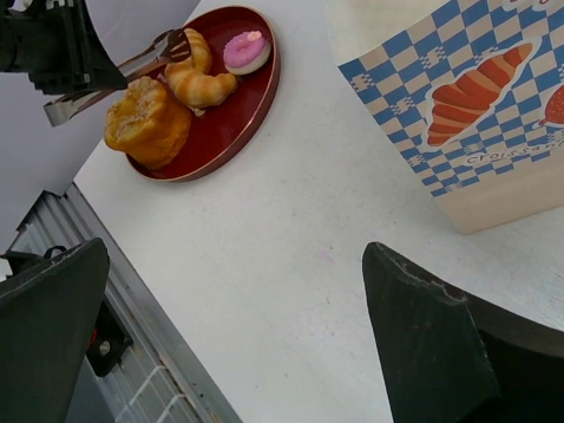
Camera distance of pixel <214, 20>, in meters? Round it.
Somewhere near 0.74 meters.
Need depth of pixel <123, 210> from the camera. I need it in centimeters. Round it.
Roughly 72 centimeters from the viewpoint.
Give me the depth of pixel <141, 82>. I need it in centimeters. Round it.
Somewhere near 67 centimeters.
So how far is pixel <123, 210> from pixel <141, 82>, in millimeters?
~203 millimeters
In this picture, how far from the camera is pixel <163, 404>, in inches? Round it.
Roughly 22 inches.
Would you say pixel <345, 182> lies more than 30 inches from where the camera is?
no
